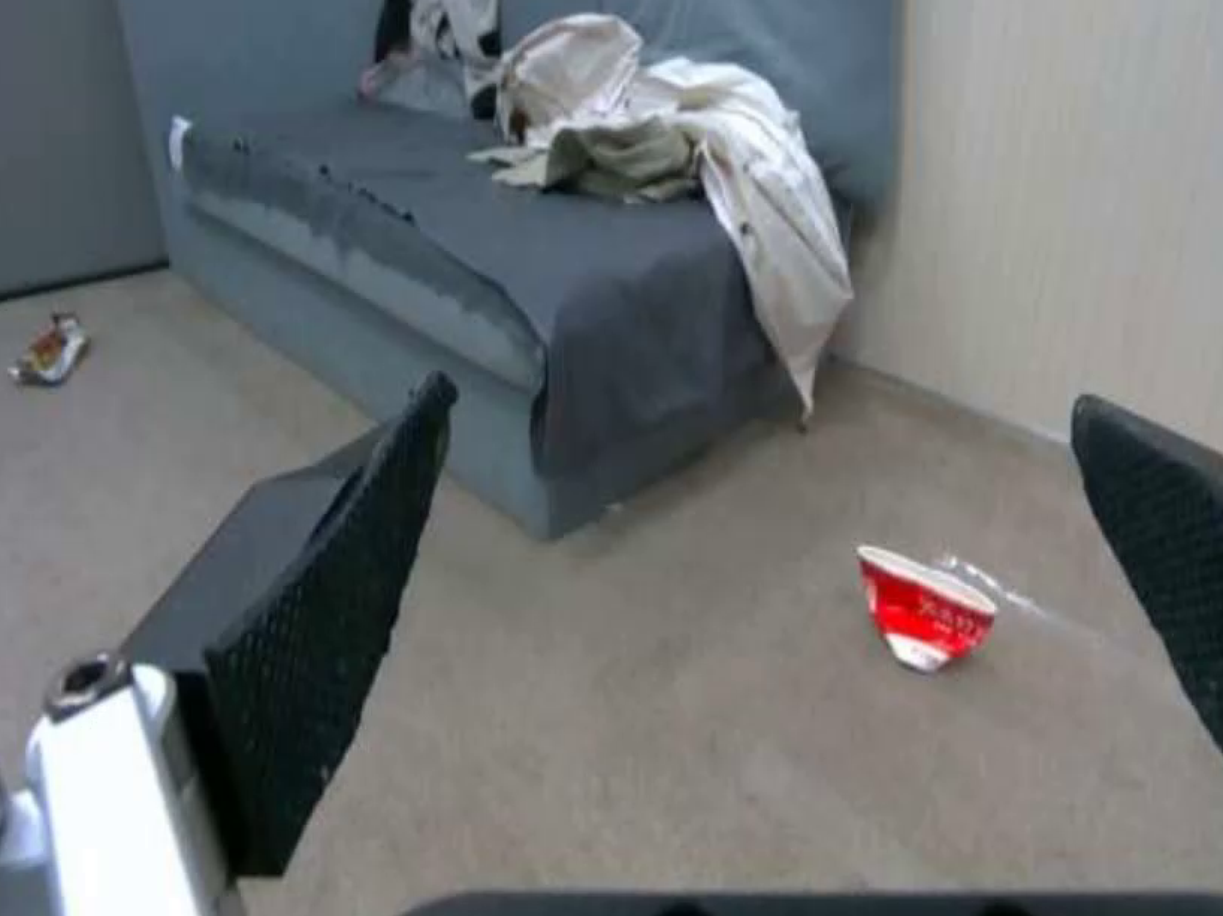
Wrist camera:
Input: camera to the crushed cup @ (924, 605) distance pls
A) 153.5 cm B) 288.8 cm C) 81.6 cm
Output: C)
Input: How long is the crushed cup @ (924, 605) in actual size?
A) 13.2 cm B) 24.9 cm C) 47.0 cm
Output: A)
